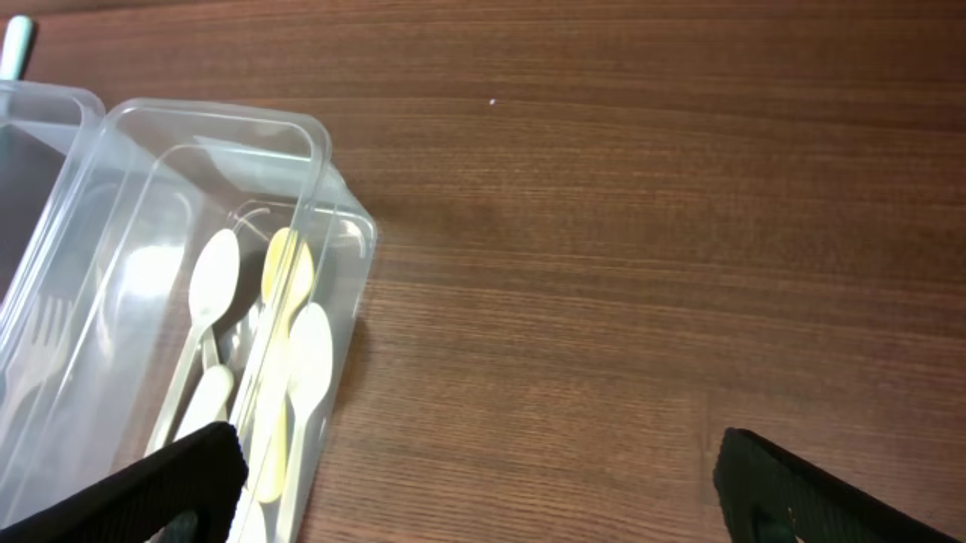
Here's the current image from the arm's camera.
- Quick one: lateral offset from the jaws to the container located at (x=199, y=168)?
[1] right 17 centimetres
[2] left 17 centimetres
- [2]
- For alignment with the spoon located at (x=216, y=266), is a left correction of the hand required?
[1] No
[2] Yes
- [2]
- What lateral correction lines the TCP up with the fork?
[1] right 23 centimetres
[2] left 23 centimetres
- [2]
- What forward advance puts the fingertips level with the spoon located at (x=216, y=266)?
[1] 78 centimetres
[2] 32 centimetres
[3] 50 centimetres
[4] 21 centimetres
- [4]
- if the hand moves 8 centimetres straight ahead, does it still fall short of the fork
[1] No
[2] Yes
- [2]
- How far in front of the end effector tip, along its axis, is the container located at (x=199, y=168)?
[1] 22 centimetres
[2] 42 centimetres
- [1]
